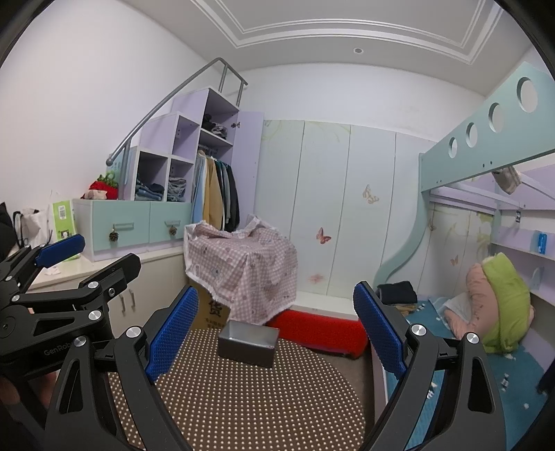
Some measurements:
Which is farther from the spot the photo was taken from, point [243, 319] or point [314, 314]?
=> Point [314, 314]
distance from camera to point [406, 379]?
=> 0.052 meters
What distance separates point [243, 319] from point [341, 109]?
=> 1.823 meters
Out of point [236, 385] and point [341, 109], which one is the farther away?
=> Point [341, 109]
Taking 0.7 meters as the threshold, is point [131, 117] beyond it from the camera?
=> Yep
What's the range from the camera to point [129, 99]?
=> 1.035 meters
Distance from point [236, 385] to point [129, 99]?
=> 1.700 meters
